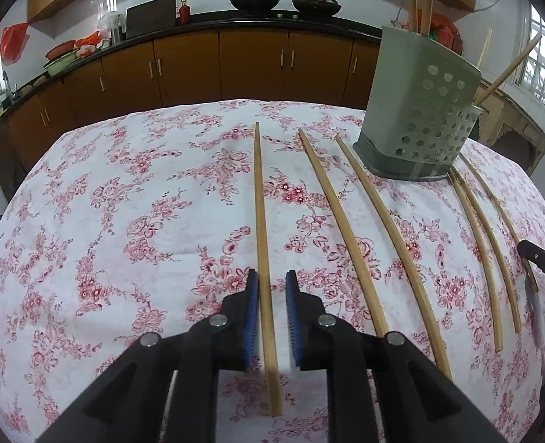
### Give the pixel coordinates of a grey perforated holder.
(419,112)

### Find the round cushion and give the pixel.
not in this picture

